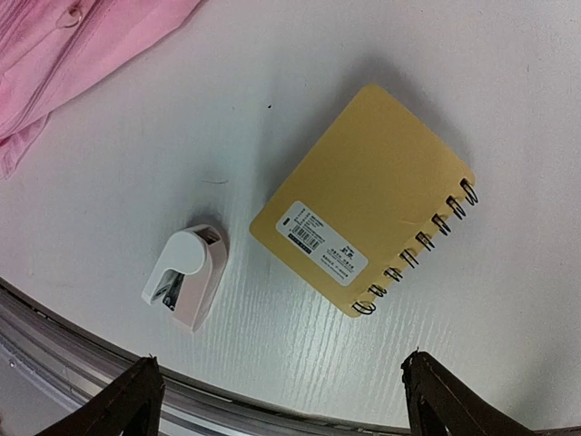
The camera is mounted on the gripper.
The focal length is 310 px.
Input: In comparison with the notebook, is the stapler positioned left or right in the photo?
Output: Left
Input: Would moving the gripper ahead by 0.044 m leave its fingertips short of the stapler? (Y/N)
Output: Y
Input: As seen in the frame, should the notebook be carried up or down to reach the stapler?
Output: Down
